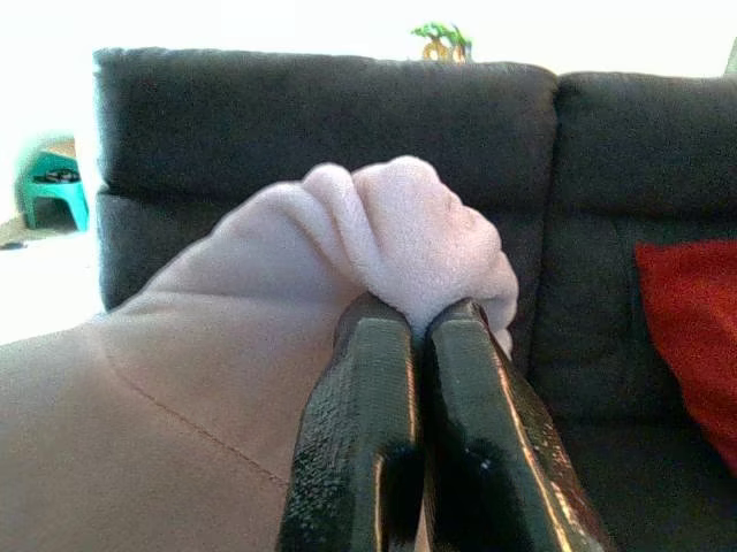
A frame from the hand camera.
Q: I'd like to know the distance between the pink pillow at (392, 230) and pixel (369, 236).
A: approx. 0.5 cm
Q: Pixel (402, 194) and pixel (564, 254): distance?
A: approx. 66.7 cm
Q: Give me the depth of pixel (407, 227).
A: approx. 9.0 cm
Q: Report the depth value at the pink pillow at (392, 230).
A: approx. 9.0 cm
